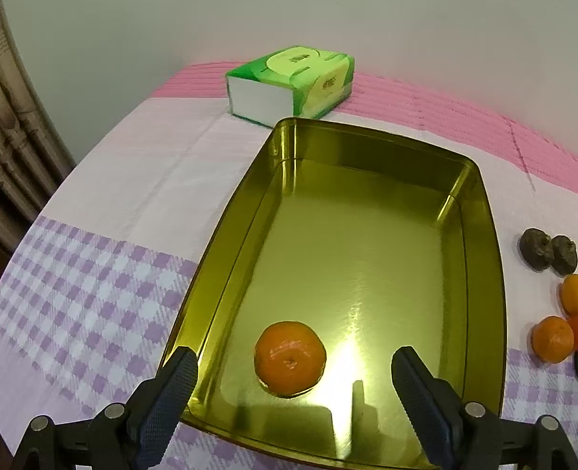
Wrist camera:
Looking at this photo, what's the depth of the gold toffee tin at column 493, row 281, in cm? Approx. 16.4 cm
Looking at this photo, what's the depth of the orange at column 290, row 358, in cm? Approx. 14.0 cm
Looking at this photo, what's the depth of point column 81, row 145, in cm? Approx. 78.4 cm
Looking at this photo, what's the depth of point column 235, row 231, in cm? Approx. 19.2 cm
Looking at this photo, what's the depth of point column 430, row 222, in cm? Approx. 23.0 cm
